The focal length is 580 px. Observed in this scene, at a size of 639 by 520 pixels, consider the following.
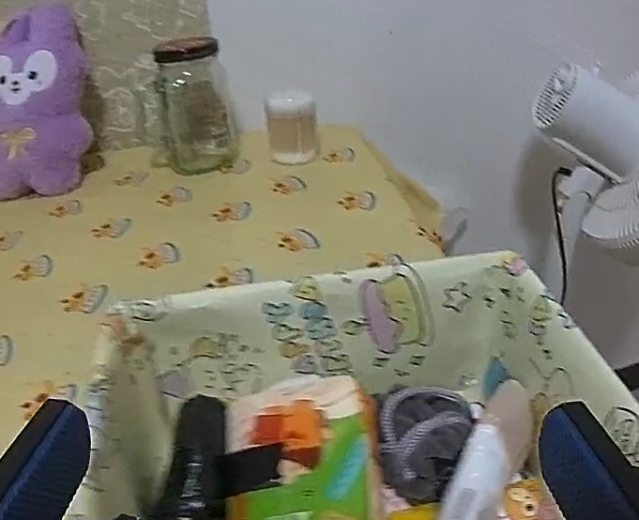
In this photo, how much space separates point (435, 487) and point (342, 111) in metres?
0.60

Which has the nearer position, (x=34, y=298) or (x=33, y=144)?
(x=34, y=298)

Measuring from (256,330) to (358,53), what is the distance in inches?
21.53

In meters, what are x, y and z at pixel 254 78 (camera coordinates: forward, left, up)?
(0.704, 0.082, 0.229)

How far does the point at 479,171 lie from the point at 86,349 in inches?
25.14

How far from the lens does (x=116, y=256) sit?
1.583 ft

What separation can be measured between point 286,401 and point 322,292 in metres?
0.06

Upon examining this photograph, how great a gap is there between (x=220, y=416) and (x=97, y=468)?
2.32 inches

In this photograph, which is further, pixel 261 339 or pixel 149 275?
pixel 149 275

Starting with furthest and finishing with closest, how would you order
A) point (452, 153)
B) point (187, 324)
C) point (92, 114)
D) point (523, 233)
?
1. point (523, 233)
2. point (452, 153)
3. point (92, 114)
4. point (187, 324)

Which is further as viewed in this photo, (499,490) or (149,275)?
(149,275)

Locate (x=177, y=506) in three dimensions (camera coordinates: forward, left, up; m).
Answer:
(0.189, 0.050, -0.088)

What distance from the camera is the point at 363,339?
0.894ft

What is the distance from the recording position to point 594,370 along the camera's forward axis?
0.658 feet

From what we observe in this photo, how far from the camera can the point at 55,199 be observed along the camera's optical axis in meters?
0.59

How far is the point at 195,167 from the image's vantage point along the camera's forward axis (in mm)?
623

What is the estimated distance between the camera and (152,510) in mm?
209

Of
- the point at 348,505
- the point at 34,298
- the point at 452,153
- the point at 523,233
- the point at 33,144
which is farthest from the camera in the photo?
the point at 523,233

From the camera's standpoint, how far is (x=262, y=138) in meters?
0.71

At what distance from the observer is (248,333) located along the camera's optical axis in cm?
26.0

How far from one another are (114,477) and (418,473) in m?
0.12

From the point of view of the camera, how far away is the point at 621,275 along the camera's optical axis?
100.9 centimetres

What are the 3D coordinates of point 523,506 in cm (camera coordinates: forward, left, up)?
(22.0, -8.7, -10.5)
